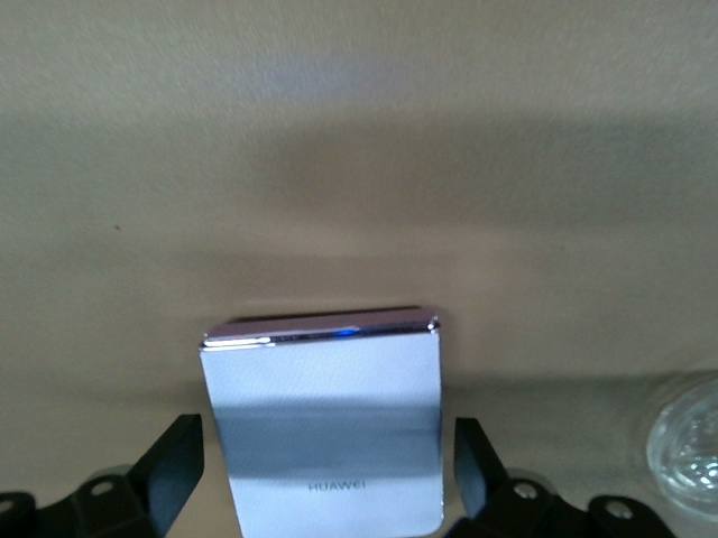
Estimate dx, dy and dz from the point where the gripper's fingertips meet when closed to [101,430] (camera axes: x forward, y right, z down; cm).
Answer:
(0.0, -8.9, 0.2)

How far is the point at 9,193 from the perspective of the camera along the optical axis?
0.134 metres

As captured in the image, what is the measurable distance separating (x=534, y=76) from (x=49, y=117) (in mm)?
140

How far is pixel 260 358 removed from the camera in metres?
0.136

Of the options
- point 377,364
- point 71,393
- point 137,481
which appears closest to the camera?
point 137,481

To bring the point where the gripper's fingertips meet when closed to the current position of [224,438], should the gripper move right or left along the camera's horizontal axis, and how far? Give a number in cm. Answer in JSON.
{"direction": "left", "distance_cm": 3.5}

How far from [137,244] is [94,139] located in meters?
0.033

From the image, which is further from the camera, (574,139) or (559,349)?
(559,349)

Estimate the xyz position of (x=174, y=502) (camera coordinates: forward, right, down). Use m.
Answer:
(0.128, -0.056, 0.069)

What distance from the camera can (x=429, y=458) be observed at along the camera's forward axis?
0.485 ft

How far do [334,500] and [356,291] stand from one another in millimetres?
77

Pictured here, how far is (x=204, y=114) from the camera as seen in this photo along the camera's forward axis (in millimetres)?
125

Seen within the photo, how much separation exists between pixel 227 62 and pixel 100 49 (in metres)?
0.036

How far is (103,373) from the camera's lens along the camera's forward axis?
0.155m

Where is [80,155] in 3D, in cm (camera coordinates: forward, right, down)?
(13.0, -8.5, -3.5)

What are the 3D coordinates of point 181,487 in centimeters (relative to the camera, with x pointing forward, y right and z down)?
(13.3, -5.6, 6.7)

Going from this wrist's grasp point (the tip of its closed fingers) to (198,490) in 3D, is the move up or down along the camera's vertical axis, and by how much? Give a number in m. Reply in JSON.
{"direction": "down", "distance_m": 0.029}

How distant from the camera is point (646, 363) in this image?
0.146m

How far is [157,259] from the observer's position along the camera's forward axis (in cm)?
14.0

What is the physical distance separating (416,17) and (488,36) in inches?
0.79

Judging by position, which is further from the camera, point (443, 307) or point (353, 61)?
point (443, 307)

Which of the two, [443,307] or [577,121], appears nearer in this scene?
[577,121]

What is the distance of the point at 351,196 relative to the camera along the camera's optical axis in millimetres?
131

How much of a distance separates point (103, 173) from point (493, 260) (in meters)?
0.123

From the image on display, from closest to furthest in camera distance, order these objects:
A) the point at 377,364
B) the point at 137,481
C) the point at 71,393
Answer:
the point at 137,481 < the point at 377,364 < the point at 71,393

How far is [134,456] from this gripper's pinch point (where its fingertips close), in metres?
0.079

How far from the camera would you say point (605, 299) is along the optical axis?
13.9 cm
